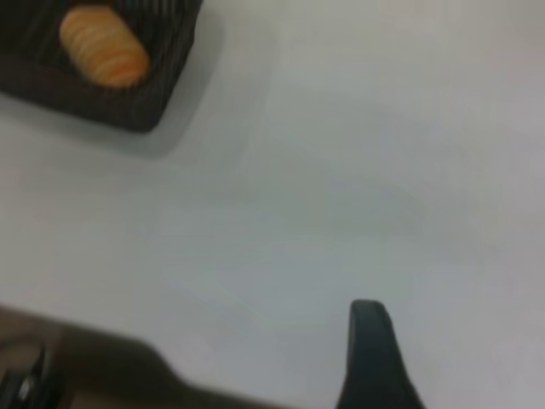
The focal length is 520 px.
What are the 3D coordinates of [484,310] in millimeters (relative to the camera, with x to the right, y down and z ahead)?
(197, 93, 476)

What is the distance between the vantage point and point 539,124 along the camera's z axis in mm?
554

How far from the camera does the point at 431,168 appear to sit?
1.750 feet

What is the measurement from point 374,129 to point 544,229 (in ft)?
0.63

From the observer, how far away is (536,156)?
0.54 m

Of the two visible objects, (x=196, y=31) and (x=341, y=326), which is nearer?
(x=341, y=326)

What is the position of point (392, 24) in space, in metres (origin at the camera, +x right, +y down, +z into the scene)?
(0.144, -0.214, 0.604)

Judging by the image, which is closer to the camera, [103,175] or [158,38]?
[103,175]

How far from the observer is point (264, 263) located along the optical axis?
49.2 centimetres

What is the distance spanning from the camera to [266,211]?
51.3cm

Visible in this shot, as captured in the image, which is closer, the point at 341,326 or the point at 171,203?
the point at 341,326

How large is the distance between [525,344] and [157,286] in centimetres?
33.6

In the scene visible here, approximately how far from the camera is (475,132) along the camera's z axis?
55.0cm

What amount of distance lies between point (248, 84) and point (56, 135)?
20.9 cm

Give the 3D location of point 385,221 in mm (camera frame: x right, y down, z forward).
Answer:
(115, 13, 510)

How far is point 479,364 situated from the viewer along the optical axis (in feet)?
1.50

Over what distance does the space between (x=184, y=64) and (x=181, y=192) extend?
147 mm

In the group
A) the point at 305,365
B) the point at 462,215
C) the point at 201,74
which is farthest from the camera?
the point at 201,74

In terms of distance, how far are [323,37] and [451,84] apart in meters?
0.15

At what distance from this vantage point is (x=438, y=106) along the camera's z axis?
562mm

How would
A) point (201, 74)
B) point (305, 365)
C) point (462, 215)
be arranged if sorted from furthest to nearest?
1. point (201, 74)
2. point (462, 215)
3. point (305, 365)

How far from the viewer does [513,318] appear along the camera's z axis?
474 mm

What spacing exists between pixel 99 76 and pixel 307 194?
0.753 ft
